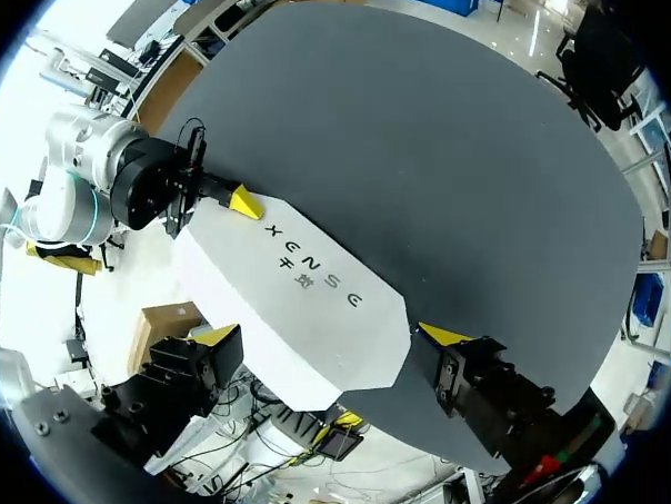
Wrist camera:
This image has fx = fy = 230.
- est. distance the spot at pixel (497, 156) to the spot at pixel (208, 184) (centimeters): 38.0
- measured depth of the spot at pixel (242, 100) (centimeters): 37.0
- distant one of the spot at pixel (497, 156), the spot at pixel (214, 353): spot at pixel (497, 156)
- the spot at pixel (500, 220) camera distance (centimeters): 25.9
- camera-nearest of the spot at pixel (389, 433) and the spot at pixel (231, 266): spot at pixel (231, 266)
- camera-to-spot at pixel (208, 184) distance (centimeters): 21.2
